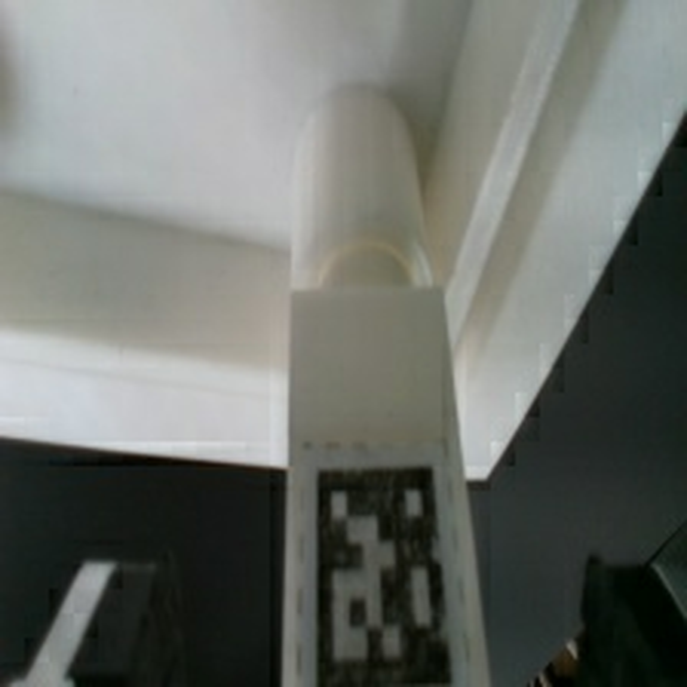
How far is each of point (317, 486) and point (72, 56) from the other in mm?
82

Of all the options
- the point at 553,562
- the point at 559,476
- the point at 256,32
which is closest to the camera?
the point at 256,32

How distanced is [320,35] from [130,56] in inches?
1.73

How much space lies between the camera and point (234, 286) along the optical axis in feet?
0.436

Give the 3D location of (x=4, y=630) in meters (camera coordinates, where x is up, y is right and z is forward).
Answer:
(-0.087, -0.182, 0.255)

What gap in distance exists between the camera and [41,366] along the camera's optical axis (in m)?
0.119

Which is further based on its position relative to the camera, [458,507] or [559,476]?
[559,476]

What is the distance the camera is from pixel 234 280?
134 mm

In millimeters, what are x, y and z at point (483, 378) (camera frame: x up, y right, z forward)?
(-6, 36, 130)

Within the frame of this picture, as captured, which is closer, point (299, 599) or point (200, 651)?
point (299, 599)

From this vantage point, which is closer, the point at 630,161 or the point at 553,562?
the point at 630,161

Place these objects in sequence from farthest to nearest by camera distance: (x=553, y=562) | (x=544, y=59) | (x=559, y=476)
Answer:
(x=553, y=562), (x=559, y=476), (x=544, y=59)

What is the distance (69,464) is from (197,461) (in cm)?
4.8

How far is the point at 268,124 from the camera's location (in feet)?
0.402

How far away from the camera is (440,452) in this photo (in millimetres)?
86

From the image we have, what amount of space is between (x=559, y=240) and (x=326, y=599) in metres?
0.071

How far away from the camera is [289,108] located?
121 mm

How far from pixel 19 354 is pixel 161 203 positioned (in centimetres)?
3.9

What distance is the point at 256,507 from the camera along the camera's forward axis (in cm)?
21.4

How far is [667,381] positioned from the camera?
0.617 feet

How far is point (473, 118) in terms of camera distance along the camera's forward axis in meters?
0.111

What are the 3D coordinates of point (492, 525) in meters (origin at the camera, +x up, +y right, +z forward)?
(-0.051, 0.069, 0.234)

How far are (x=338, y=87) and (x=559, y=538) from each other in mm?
189
